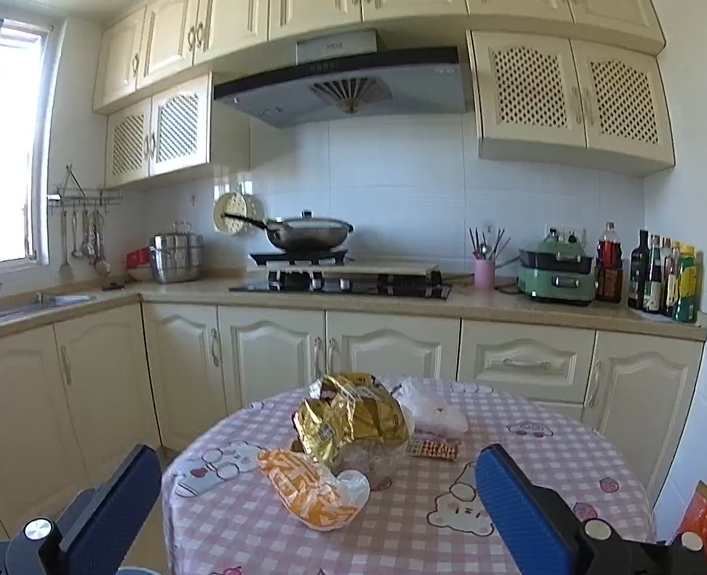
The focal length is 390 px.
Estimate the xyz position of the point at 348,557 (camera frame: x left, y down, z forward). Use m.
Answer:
(-0.001, 0.220, 0.265)

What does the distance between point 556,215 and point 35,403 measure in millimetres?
2036

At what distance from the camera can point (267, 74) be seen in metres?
1.225

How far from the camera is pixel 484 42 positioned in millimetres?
1146

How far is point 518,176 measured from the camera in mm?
1462

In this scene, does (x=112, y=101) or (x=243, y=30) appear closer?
(x=243, y=30)

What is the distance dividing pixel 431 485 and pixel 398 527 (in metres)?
0.079

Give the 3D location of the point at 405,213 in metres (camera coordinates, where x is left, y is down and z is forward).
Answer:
(-0.223, -0.317, 1.622)

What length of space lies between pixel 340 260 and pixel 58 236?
1.382 metres

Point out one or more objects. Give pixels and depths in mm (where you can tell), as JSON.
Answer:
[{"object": "clear plastic bag", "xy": [434, 412]}, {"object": "round bench", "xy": [445, 557], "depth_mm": 262}, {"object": "small packet", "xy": [434, 449], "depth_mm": 439}, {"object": "crumpled gold bag", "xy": [350, 421], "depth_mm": 374}]

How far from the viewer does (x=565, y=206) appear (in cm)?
141.1

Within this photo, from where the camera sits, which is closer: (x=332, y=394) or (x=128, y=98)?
(x=332, y=394)

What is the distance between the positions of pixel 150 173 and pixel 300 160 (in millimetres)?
733

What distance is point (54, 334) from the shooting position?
1000mm

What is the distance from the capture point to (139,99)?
161.6 centimetres

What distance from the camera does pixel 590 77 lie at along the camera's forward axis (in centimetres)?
104.9

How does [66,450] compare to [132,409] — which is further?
[132,409]

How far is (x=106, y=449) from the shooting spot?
1181mm
